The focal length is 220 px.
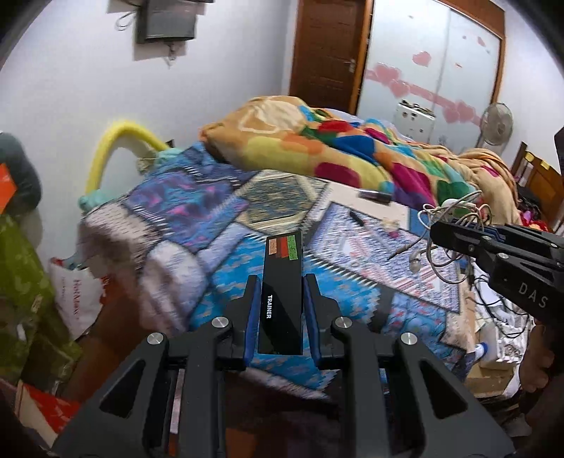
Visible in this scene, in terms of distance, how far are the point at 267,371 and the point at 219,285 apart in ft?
0.537

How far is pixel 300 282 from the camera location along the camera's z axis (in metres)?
0.118

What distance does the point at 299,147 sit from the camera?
1.977ft

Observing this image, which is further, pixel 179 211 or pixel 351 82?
pixel 351 82

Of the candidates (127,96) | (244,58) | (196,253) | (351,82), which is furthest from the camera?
(351,82)

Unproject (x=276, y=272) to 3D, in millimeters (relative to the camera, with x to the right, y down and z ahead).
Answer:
(-4, 26, 127)

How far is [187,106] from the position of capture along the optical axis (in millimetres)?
1208

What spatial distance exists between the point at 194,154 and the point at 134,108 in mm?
678

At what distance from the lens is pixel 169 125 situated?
113.4cm

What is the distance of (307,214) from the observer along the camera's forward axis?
1.460 feet

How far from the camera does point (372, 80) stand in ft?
5.347

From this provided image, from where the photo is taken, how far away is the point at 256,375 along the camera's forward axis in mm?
300

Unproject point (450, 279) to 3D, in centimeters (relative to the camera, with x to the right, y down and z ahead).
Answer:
(33.9, 10.5, 33.1)

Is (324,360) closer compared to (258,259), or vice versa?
(324,360)

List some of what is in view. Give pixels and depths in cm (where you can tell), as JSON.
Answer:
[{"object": "small clear wrapper", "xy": [392, 226]}, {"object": "bright patchwork blanket", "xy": [353, 151], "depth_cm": 62.9}, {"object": "dark tube", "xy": [375, 195], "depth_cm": 49.2}, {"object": "flat black box", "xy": [282, 282], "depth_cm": 12.1}, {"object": "yellow bed rail", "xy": [102, 151]}, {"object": "patterned bedspread", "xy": [225, 210], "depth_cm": 43.7}]

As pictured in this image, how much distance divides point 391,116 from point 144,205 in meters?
2.244

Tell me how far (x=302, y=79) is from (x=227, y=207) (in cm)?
271.6

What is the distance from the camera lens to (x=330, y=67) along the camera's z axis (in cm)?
212.1
